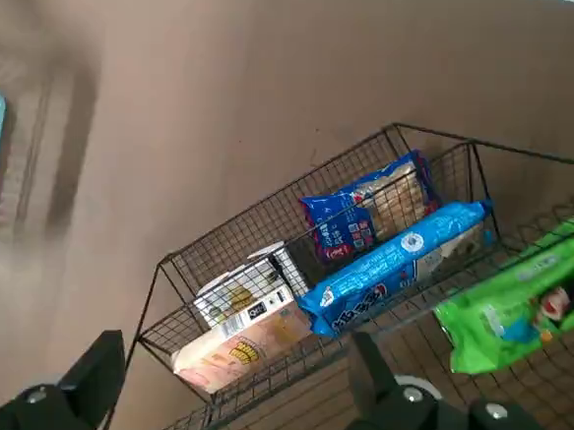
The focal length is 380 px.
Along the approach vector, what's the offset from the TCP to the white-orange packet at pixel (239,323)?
about 25.2 cm
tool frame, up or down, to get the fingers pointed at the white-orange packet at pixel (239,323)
down
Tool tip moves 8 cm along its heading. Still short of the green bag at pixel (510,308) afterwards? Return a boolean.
false
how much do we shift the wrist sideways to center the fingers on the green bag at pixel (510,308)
15.1 cm right
